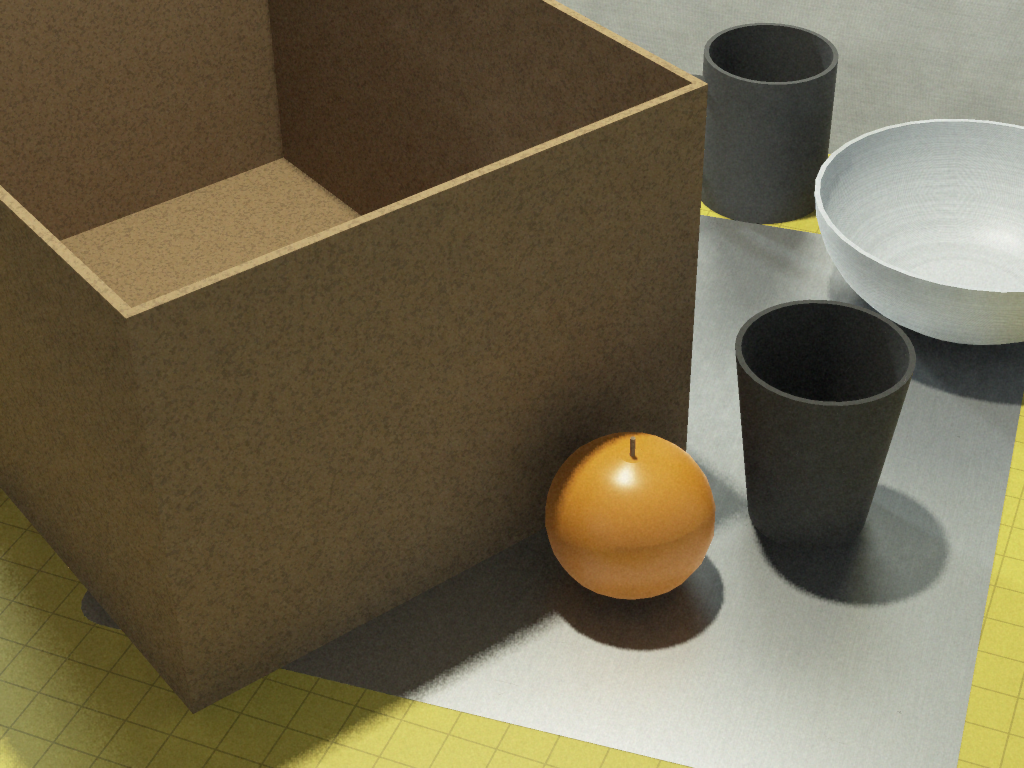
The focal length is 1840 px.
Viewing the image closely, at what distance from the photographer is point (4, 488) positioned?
0.956 metres

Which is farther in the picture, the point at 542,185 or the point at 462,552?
the point at 462,552

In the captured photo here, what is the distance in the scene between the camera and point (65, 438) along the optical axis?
0.829 meters

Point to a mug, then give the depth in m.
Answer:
(766, 120), 1.114 m

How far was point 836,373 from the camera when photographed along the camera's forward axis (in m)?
0.927

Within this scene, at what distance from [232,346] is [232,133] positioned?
476 millimetres

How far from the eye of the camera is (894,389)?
854 millimetres

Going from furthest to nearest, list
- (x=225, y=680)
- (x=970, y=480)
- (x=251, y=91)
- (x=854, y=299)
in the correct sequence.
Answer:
(x=251, y=91), (x=854, y=299), (x=970, y=480), (x=225, y=680)

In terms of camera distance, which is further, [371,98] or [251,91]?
[251,91]

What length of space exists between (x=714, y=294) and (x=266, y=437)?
39.7 cm

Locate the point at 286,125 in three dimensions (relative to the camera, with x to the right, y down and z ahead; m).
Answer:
(-0.148, -0.169, 1.202)

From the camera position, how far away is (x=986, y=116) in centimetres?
146.2

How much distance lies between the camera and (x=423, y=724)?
82.8cm

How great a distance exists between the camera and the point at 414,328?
0.802 meters

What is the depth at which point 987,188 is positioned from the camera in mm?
1127

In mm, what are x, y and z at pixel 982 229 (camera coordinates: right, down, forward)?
(288, -95, 1125)

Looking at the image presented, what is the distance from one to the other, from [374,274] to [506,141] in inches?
9.62

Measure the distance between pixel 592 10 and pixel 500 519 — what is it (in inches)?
29.43
